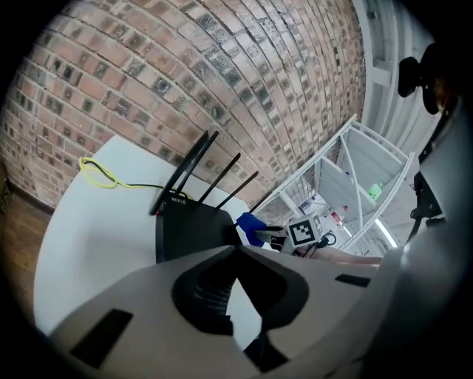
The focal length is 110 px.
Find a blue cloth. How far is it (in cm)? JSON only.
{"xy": [247, 221], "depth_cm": 37.1}
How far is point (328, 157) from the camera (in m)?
0.981
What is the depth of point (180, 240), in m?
0.194
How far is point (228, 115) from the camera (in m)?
0.388
